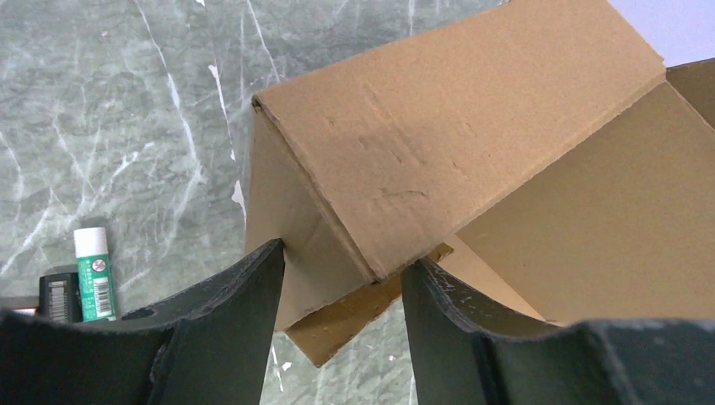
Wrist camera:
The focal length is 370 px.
From where this photo was taken, how far away is the spot at pixel <303, 42>? (in cm) Answer: 38.7 centimeters
Is the spot at pixel <41, 36> set back farther from the camera than the spot at pixel <290, 265>? Write 1 for yes and 0 for no. Answer: 1
Which one is deeper in the image, the spot at pixel <98, 288> or the spot at pixel <341, 134>? Answer: the spot at pixel <98, 288>
Tell me if the spot at pixel <232, 26> is nearer to the camera than 20 centimeters. Write 1 for yes and 0 for no. Answer: 0
